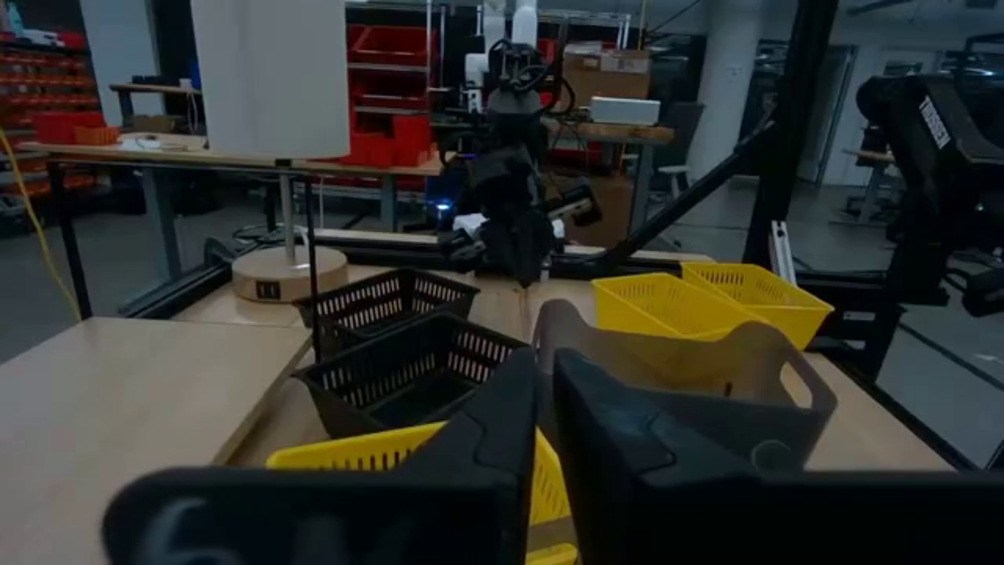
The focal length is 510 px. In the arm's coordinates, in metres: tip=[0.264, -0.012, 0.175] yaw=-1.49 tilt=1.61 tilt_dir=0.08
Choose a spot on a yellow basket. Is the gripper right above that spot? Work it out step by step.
Yellow basket: at (374, 452)
Going straight down, the gripper lands: below the image
Offset right in the image ≈ -0.078 m
Offset up in the image ≈ 0.159 m
Image right, in the arm's axes = (cos(yaw), sin(yaw)) = (cos(-1.49), sin(-1.49)) = (0.081, -0.997)
Image up, in the arm's axes = (-sin(yaw), cos(yaw)) = (0.997, 0.081)
Move = offset right × image right + offset up × image up = -0.078 × (0.081, -0.997) + 0.159 × (0.997, 0.081) = (0.152, 0.091) m
New position = tip + move = (0.264, -0.012) + (0.152, 0.091) = (0.416, 0.079) m
Length of the move = √(0.152² + 0.091²) = 0.177 m
Lined up (within 0.02 m)? 0.177 ≥ 0.02, so no
